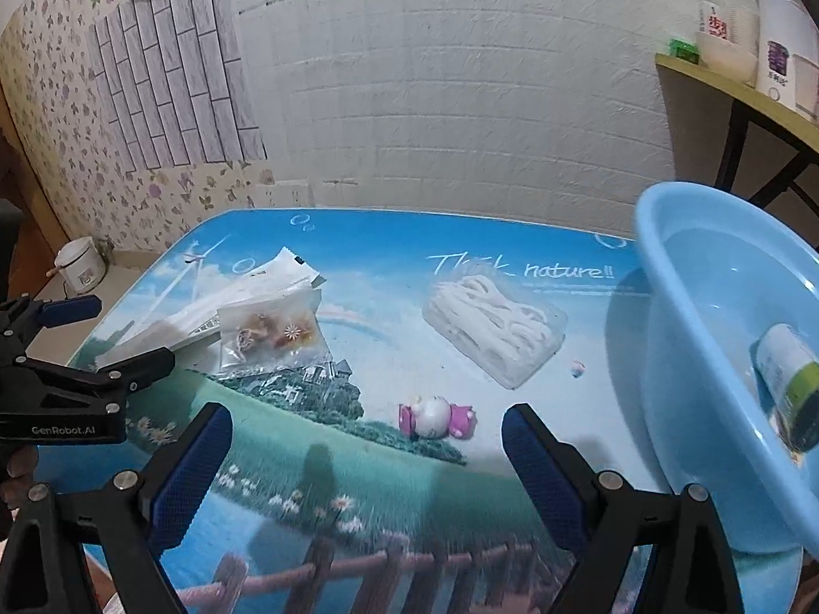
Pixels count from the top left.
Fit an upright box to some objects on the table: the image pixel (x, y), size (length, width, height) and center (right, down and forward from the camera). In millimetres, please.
pink and white figurine: [434, 417], [36, 15, 24], [14, 55, 161] mm
white plastic package: [509, 330], [97, 68, 21], [51, 2, 218] mm

